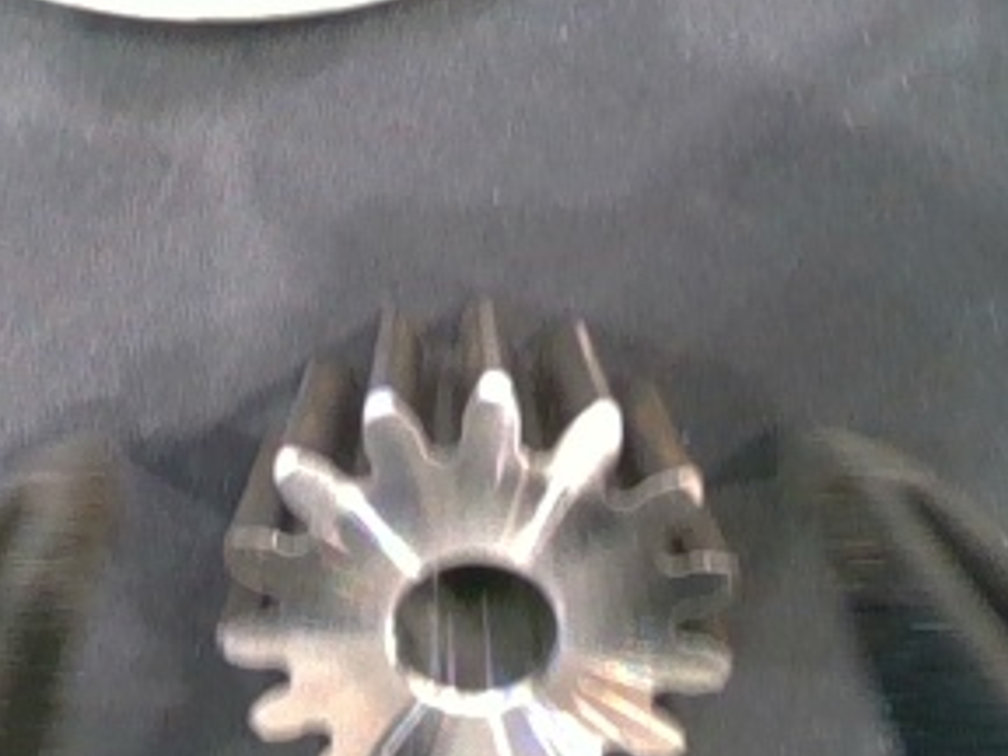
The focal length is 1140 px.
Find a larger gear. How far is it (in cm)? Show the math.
Location: (481, 565)
Opposite edges: (227, 549), (730, 589)
Span in pixels = √((730 - 227)² + (589 - 549)²) = 505 px
Physical span ≈ 4.6 cm
Distance from the camera = focal length · physical span / span in pixels = 1140 · 4.6 / 505 = 10.4 cm
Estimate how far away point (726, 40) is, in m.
0.113
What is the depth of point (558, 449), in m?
0.101
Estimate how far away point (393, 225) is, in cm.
12.3
